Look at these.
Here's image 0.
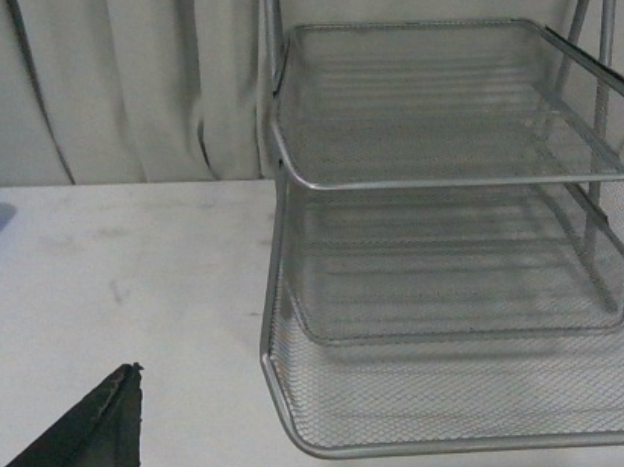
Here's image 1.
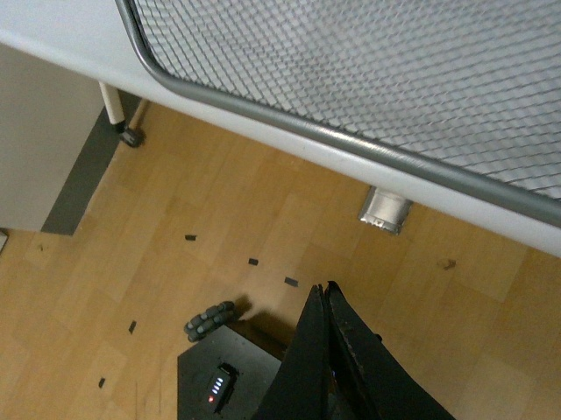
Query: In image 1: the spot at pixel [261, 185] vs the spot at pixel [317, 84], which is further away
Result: The spot at pixel [261, 185] is deeper.
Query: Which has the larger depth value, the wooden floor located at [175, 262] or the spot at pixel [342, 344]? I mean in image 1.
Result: The wooden floor located at [175, 262] is farther.
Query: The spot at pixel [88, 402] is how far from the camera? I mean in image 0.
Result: The depth is 3.4 inches.
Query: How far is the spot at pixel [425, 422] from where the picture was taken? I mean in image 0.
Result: It's about 12.0 inches away.
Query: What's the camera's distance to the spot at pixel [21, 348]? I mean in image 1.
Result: Looks like 51.2 inches.
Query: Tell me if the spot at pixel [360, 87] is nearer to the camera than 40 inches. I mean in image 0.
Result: yep
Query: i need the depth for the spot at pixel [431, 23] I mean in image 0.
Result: Close to 26.0 inches.
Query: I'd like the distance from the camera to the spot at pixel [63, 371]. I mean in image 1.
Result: Depth: 48.1 inches.
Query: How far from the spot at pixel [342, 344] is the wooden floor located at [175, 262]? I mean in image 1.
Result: Around 43.9 inches, point to point.
